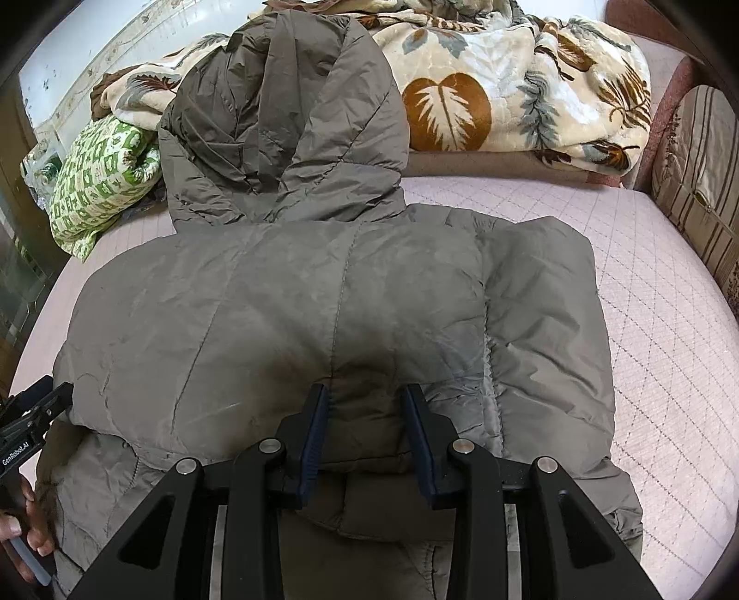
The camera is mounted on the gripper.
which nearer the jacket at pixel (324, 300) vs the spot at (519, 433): The spot at (519, 433)
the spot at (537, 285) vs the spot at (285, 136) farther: The spot at (285, 136)
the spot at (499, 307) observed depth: 12.7 centimetres
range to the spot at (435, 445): 7.6 centimetres
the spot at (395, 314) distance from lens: 12.7 centimetres
